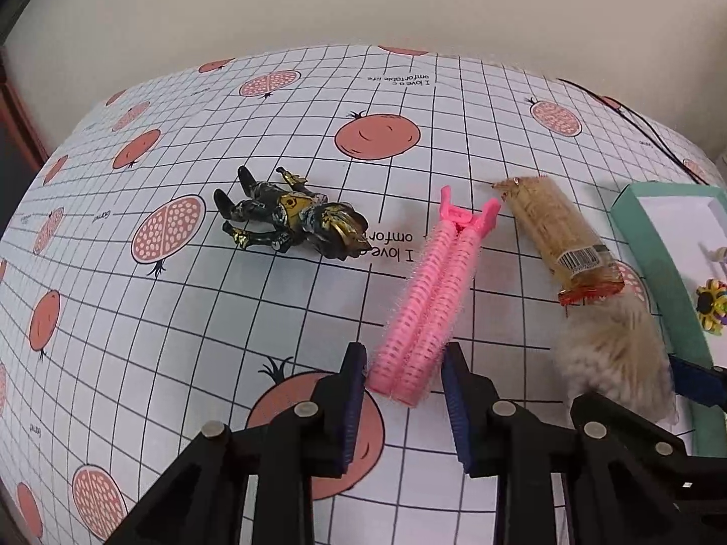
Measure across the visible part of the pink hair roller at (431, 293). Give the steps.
Real span: about 2.4 cm
Edges: (407, 284), (461, 306)
Apparent span = sqrt((461 - 407)^2 + (306 - 284)^2) = 58 px
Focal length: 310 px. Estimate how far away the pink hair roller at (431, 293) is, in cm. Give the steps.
Distance = focal length * real span / apparent span = 310 * 2.4 / 58 = 12.8 cm
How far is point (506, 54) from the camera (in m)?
0.333
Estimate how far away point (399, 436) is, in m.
0.127
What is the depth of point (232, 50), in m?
0.350
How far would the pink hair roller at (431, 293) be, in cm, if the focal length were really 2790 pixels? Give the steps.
Distance = focal length * real span / apparent span = 2790 * 2.4 / 58 = 115.4 cm
